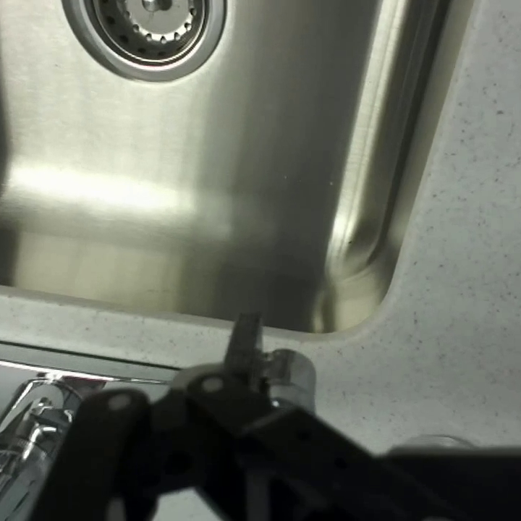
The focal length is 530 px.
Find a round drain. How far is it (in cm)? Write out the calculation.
Location: (150, 38)
Opposite edges: (81, 40), (218, 40)
Span in the image = 218 - 81 = 137 px
True span ≈ 10.3 cm
Distance = focal length × true span / span in the image = 530 × 10.3 / 137 = 39.8 cm
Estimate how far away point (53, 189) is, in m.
0.447
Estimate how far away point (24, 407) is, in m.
0.310
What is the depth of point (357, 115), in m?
0.401
